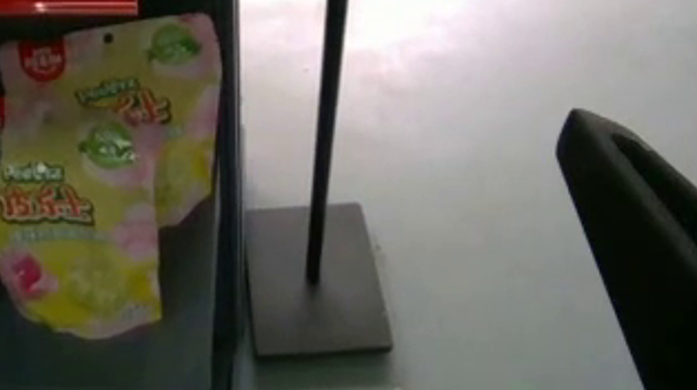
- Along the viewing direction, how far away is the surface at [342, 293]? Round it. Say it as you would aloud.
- four feet
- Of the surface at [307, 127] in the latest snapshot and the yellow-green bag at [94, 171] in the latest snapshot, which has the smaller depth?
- the yellow-green bag at [94, 171] in the latest snapshot
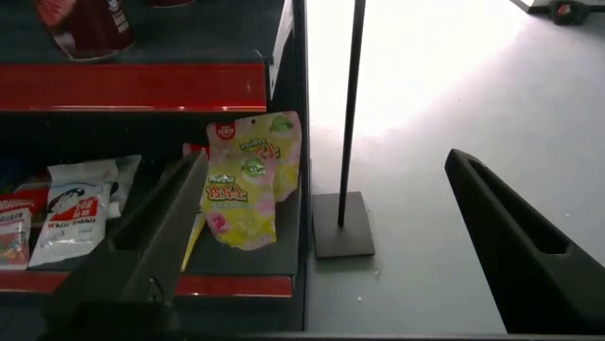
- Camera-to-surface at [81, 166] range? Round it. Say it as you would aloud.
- two feet
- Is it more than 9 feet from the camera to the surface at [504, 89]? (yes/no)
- no
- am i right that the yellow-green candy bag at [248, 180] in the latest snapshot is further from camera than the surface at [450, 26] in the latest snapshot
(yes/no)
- no
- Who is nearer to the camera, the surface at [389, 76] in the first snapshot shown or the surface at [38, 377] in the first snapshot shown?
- the surface at [38, 377] in the first snapshot shown
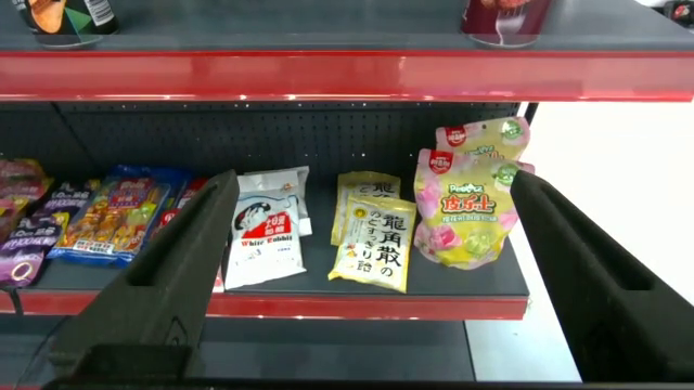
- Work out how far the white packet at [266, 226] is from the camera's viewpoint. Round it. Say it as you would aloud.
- two feet
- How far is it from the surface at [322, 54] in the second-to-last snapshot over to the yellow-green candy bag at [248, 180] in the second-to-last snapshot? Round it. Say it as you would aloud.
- six feet
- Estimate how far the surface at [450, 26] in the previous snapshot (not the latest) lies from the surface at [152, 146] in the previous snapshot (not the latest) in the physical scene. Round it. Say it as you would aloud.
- eight feet
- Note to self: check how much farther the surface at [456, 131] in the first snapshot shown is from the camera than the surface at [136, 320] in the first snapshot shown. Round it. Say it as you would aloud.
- three feet
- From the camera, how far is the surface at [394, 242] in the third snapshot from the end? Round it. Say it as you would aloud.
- four feet
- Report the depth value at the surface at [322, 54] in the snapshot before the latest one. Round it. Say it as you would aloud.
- seven feet
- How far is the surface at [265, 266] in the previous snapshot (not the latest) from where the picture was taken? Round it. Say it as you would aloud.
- two feet
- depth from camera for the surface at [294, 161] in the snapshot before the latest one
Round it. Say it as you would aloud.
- two feet
